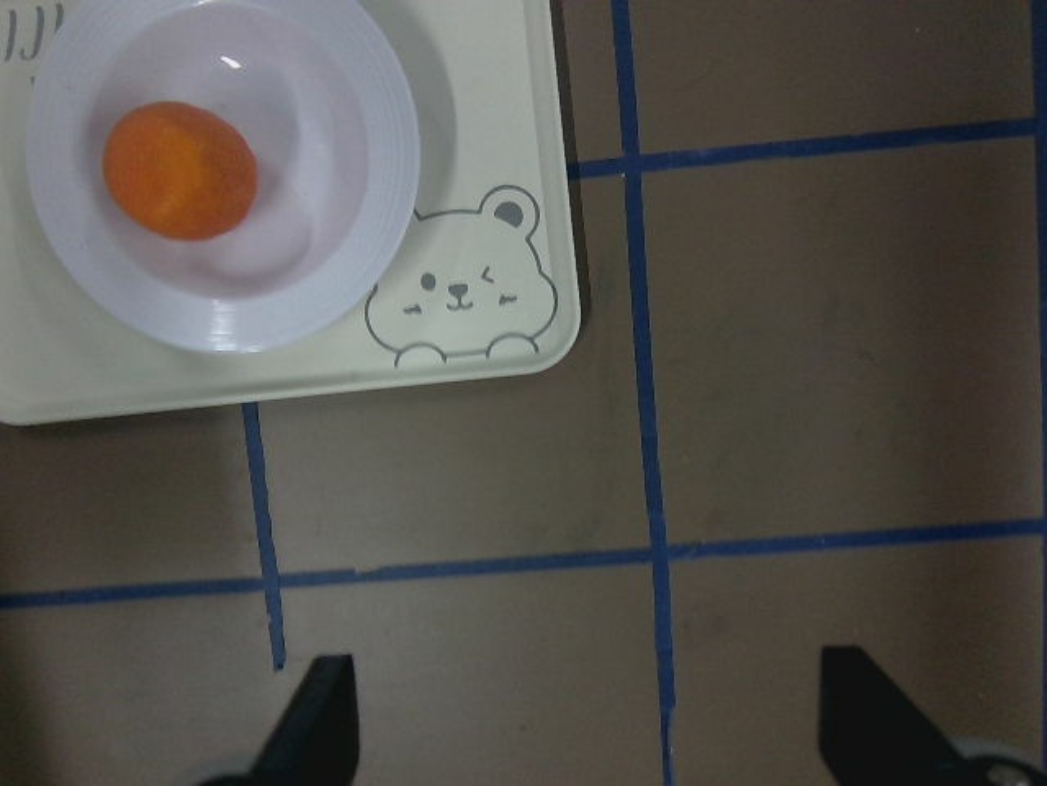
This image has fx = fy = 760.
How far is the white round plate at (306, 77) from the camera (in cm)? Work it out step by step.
True size: about 23.0 cm
Opposite edges: (30, 176), (417, 176)
Size in pixels = 417 - 30 = 387 px
Distance from the camera = focal length * true size / size in pixels = 760 * 23.0 / 387 = 45.2 cm
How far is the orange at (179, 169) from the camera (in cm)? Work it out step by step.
True size: about 7.1 cm
Opposite edges: (150, 229), (209, 112)
Size in pixels = sqrt((209 - 150)^2 + (229 - 112)^2) = 131 px
Distance from the camera = focal length * true size / size in pixels = 760 * 7.1 / 131 = 41.2 cm
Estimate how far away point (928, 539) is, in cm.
46.5
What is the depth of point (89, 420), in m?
0.472
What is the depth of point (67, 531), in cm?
48.2
